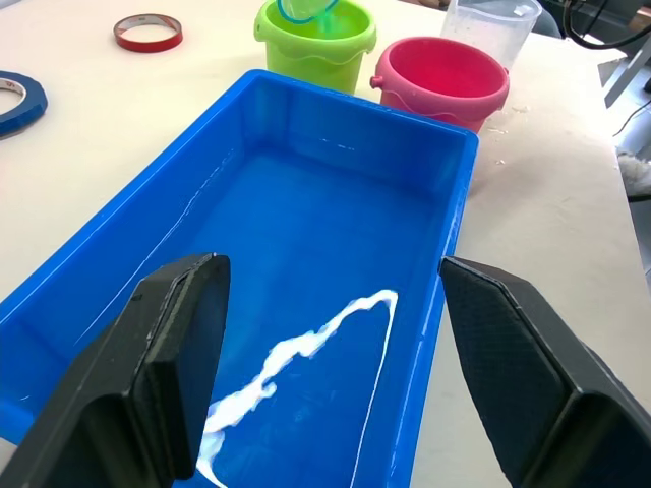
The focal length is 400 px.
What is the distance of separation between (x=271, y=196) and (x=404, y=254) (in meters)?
0.110

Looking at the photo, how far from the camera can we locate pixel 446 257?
9.9 cm

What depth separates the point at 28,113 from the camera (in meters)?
0.357

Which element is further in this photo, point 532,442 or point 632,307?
point 632,307

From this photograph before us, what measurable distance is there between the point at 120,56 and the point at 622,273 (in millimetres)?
573

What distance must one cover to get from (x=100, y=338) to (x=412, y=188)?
29.9 cm

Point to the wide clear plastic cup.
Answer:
[489, 25]

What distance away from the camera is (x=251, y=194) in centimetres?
30.9

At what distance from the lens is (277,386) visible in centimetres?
21.6

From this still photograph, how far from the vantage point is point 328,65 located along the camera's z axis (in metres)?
0.351

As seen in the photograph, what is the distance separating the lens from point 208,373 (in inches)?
2.98

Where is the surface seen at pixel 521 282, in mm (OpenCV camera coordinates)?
(38, 7, 75)

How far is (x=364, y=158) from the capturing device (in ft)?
1.083

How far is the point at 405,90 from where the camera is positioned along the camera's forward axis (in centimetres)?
31.6

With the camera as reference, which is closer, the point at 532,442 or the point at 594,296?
the point at 532,442

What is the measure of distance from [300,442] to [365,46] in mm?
323

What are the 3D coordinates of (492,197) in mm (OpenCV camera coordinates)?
(152, -43, 355)

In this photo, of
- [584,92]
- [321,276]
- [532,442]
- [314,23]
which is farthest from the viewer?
[584,92]
